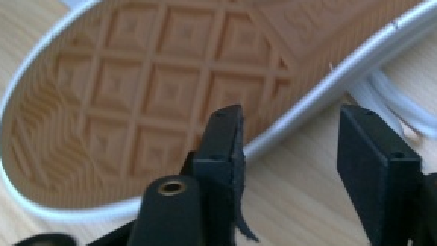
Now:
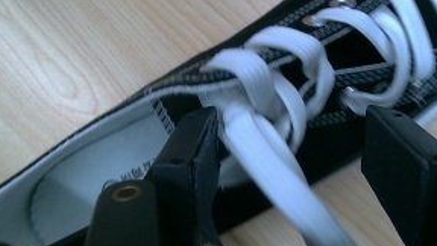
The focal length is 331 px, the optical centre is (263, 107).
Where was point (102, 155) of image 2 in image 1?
out of view
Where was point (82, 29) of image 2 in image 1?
hidden
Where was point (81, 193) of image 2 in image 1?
out of view
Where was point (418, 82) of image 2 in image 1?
moved
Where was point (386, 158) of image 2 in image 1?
on the gripper
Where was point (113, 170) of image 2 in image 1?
out of view
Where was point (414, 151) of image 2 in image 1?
on the gripper
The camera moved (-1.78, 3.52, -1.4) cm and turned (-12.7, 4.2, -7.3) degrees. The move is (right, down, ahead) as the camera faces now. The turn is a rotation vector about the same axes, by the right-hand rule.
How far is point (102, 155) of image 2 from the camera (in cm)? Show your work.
Same point in image 1: out of view, so can't triangulate
Depth ~ 16.4 cm
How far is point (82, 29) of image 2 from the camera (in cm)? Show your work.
Same point in image 1: hidden, so can't triangulate
Depth ~ 17.6 cm
